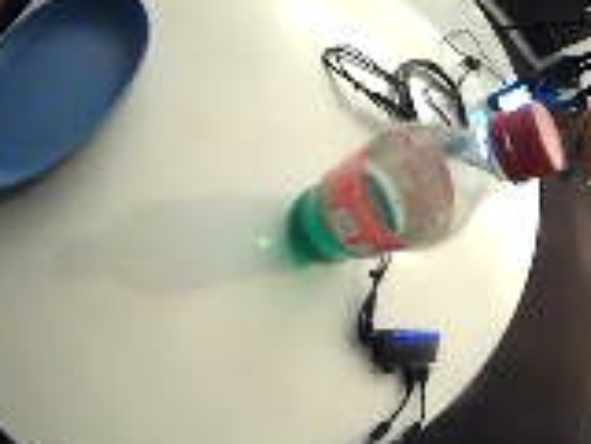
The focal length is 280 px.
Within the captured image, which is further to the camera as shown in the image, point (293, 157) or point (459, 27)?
point (459, 27)

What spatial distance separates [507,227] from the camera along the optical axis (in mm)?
378

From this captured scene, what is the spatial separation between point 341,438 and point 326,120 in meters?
0.343

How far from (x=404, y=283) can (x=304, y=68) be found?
0.912 feet

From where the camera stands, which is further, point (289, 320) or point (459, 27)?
point (459, 27)

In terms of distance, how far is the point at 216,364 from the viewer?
217mm

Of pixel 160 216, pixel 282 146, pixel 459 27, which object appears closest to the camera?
pixel 160 216

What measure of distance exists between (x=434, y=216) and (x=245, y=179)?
0.589 feet

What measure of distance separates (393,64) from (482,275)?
33.8 cm

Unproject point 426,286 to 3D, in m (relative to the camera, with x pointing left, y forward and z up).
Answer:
(-0.156, 0.304, -0.076)

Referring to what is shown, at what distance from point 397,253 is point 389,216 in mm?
155

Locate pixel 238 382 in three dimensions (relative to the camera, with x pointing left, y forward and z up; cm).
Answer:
(5.6, 21.8, -13.3)

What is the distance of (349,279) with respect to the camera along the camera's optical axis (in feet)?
0.904

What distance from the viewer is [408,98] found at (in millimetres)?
337

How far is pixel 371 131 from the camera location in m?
0.327

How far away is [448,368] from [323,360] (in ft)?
0.599

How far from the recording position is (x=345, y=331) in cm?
26.0

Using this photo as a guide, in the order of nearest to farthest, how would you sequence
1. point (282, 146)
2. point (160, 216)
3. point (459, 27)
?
point (160, 216) < point (282, 146) < point (459, 27)

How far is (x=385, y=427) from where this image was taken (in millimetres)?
237

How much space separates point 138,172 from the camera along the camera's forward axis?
9.25 inches

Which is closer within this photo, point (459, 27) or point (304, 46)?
point (304, 46)

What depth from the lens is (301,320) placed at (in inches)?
9.86

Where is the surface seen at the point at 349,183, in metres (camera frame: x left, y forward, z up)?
(-0.035, 0.188, 0.027)
